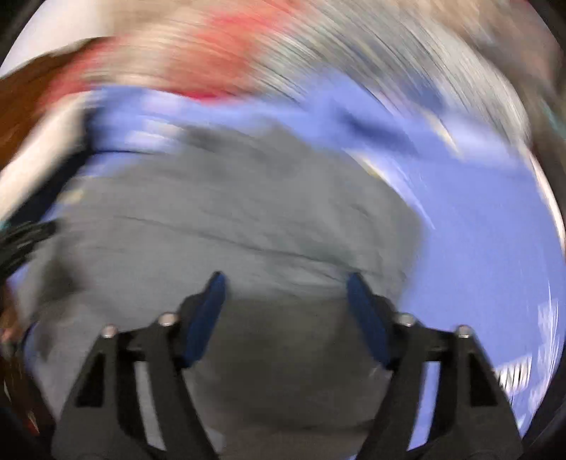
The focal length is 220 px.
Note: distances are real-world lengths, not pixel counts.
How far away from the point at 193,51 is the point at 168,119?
190mm

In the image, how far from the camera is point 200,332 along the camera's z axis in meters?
0.08

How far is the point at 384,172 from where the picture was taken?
0.796 feet

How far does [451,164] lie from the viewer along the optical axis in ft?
0.81

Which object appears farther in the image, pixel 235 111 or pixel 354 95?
pixel 235 111

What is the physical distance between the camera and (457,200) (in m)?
0.22

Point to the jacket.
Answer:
[230, 219]

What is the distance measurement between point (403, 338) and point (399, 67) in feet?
1.39

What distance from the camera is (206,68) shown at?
351 mm

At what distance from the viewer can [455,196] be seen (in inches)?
8.60

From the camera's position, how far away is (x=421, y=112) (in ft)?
0.97

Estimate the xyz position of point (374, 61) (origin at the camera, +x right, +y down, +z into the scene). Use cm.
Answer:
(15.8, -29.2, 28.8)

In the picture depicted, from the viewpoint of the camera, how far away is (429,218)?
0.675 ft

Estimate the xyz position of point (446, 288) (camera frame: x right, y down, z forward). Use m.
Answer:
(0.154, 0.062, 0.163)

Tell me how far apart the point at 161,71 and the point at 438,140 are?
2.001ft

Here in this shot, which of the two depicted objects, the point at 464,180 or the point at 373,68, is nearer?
the point at 464,180

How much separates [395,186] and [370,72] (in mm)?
238

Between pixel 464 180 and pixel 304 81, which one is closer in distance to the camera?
pixel 464 180
